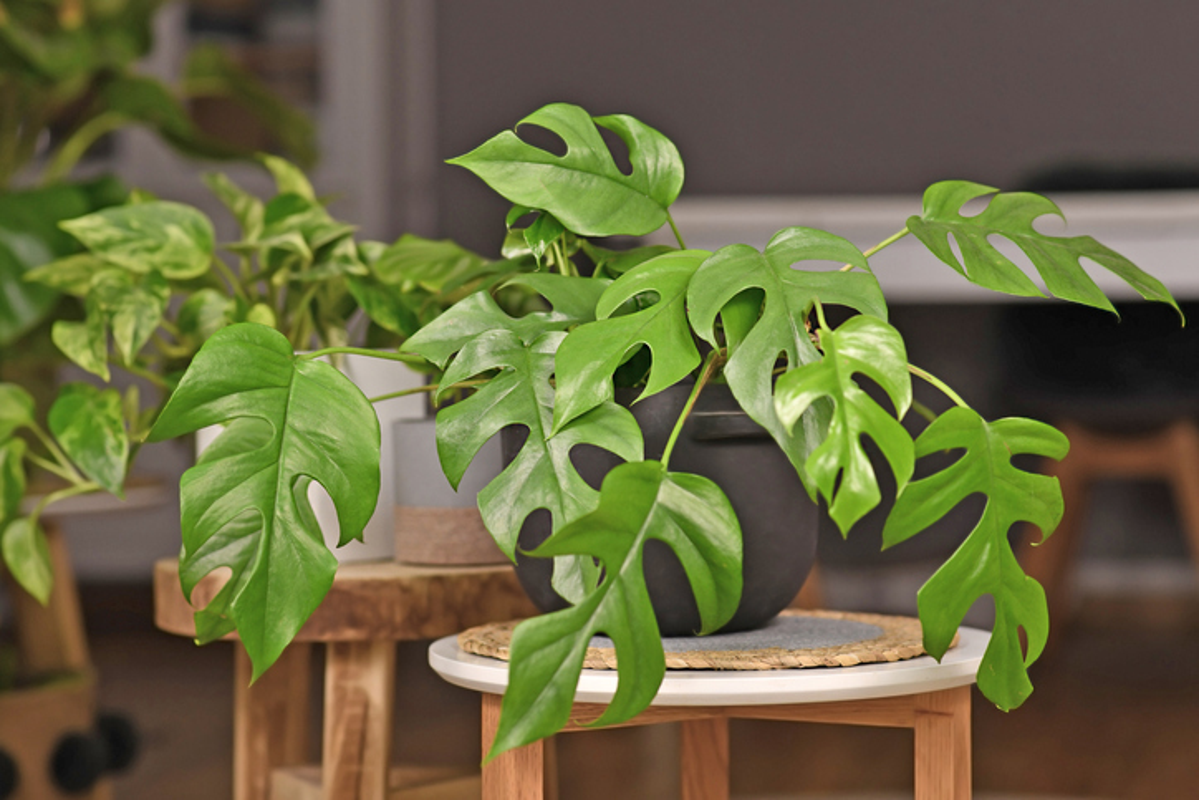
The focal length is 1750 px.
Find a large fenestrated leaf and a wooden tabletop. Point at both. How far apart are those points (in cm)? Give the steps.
Large fenestrated leaf: pixel (269, 479), depth ≈ 91.4 cm
Wooden tabletop: pixel (370, 602), depth ≈ 116.8 cm
Difference in the image plane ≈ 9.5 cm
Depth difference = 116.8 - 91.4 = 25.4 cm
Distance = sqrt(difference in the image plane^2 + depth difference^2) = sqrt(9.5^2 + 25.4^2) = 27.1 cm
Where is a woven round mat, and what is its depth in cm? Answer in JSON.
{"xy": [752, 645], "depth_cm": 100.8}
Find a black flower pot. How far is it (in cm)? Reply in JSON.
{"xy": [742, 484], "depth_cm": 100.2}
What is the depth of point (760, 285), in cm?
91.8
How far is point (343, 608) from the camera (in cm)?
116.5
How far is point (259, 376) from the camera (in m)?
0.934
